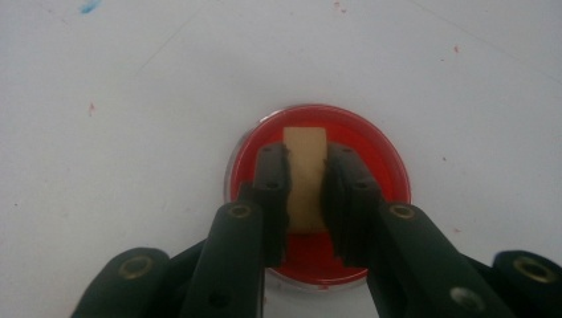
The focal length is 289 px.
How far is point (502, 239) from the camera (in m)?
0.139
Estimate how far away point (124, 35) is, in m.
0.149
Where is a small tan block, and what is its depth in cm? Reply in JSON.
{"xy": [305, 139], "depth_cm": 10.0}
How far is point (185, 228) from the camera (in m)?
0.124
